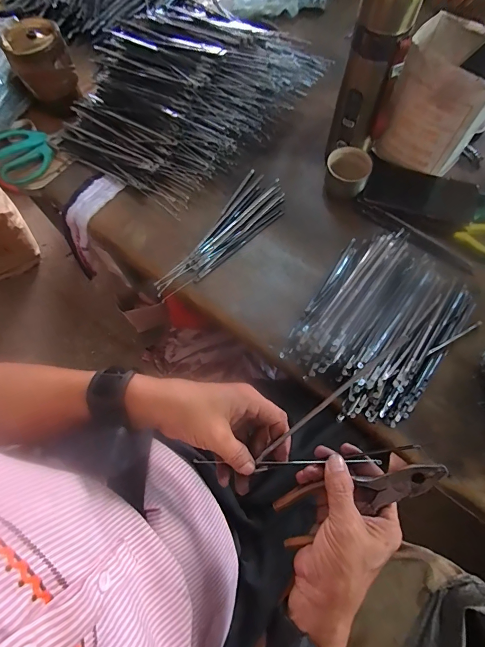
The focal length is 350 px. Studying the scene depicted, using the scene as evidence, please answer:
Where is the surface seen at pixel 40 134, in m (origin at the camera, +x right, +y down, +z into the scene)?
(-0.332, -0.308, 0.605)

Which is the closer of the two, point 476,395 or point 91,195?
point 476,395

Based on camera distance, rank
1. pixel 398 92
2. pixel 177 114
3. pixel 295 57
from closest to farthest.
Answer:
1. pixel 398 92
2. pixel 177 114
3. pixel 295 57

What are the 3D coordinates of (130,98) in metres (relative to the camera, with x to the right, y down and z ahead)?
(-0.167, -0.337, 0.552)

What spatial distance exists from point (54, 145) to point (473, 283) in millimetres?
683

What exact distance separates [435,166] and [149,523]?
586 millimetres

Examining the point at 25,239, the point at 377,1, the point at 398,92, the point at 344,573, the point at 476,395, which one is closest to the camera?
the point at 344,573

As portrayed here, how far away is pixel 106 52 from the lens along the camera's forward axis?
570mm

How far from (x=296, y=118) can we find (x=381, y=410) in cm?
49.3

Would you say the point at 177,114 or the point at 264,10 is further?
the point at 264,10

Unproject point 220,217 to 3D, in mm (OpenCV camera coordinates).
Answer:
(-32, -157, 534)

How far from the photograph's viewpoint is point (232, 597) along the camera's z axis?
346mm

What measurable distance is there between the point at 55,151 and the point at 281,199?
0.382m

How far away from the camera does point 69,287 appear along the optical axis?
1245 mm

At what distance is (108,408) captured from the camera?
307mm

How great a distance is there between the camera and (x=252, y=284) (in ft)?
1.648

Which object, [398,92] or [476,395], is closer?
[476,395]

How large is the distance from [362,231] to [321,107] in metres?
0.271

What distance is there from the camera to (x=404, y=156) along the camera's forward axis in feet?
1.759

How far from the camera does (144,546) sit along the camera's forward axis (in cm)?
28.3

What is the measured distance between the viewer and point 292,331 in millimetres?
454

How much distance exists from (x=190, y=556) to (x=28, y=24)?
0.762 m

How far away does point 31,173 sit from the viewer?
0.594 meters
